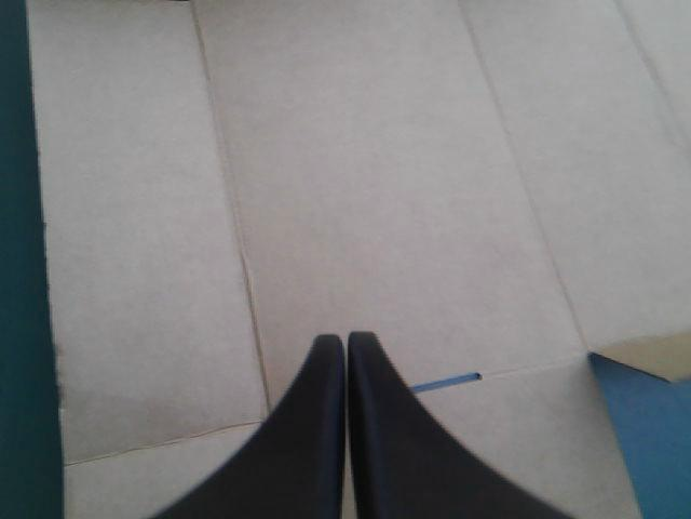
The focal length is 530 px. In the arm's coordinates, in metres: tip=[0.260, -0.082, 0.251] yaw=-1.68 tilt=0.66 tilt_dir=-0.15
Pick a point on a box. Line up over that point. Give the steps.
Box: at (378, 161)
Going straight down, the gripper lands at: (337, 386)
Gap right in the image ≈ 0.028 m
Gap up in the image ≈ 0.129 m
Image right, in the arm's axes = (cos(yaw), sin(yaw)) = (cos(-1.68), sin(-1.68)) = (-0.109, -0.994)
Image up, in the arm's axes = (-sin(yaw), cos(yaw)) = (0.994, -0.109)
Move = gap right × image right + gap up × image up = 0.028 × (-0.109, -0.994) + 0.129 × (0.994, -0.109) = (0.125, -0.042) m
New position = tip + move = (0.260, -0.082) + (0.125, -0.042) = (0.385, -0.124) m
Length of the move = √(0.125² + (-0.042)²) = 0.132 m
Lined up already (within 0.02 m)? 0.132 ≥ 0.02, so no
